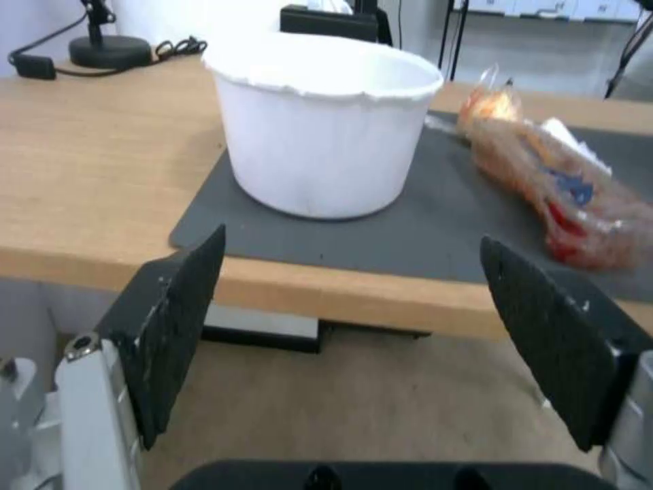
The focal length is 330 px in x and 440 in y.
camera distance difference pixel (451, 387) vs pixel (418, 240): 0.893 m
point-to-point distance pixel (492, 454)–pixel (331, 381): 0.538 m
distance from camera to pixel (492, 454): 1.036 m
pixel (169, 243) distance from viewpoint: 0.272 m
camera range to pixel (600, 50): 2.729 m
